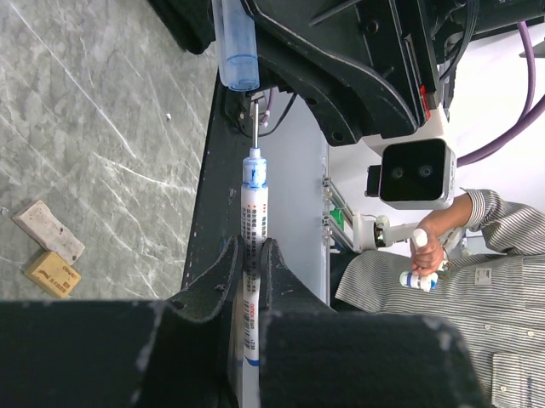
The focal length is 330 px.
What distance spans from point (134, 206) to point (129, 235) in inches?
1.17

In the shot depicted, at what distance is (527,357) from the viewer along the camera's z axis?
2.413ft

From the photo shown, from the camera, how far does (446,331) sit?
0.110 ft

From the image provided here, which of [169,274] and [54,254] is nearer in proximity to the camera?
[54,254]

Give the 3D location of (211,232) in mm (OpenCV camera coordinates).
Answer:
(-81, 36, 455)

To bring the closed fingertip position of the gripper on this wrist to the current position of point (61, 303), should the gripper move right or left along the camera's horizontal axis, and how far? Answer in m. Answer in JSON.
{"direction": "left", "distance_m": 0.016}

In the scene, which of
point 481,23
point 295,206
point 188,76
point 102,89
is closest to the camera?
point 481,23

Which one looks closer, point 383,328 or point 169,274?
point 383,328

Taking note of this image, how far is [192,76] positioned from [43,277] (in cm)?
32.5

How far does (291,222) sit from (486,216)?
1.685ft

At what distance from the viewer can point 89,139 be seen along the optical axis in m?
0.31

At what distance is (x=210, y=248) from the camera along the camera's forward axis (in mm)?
450

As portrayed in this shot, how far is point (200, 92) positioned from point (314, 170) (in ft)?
1.60

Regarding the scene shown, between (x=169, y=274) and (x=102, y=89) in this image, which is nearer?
(x=102, y=89)

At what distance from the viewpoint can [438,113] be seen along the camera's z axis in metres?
0.20

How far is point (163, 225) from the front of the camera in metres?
0.38

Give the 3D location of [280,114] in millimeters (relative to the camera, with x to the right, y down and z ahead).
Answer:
(20, -201, 730)

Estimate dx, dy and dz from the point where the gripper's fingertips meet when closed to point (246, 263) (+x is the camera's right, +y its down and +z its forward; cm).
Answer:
(-0.2, 0.1, -4.1)

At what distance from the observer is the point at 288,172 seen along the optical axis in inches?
28.98

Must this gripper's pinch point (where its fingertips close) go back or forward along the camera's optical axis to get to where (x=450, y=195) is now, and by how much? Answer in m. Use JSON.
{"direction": "forward", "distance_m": 0.060}

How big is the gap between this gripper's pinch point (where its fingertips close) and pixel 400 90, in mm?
113

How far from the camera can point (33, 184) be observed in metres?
0.26

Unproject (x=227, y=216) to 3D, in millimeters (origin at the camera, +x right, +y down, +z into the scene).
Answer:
(-64, 15, 494)

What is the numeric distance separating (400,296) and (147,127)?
30.73 inches

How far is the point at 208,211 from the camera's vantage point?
0.46 metres

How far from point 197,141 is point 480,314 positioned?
77.7cm

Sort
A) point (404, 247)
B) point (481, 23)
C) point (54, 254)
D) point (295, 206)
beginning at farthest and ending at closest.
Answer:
point (404, 247) > point (295, 206) > point (54, 254) > point (481, 23)
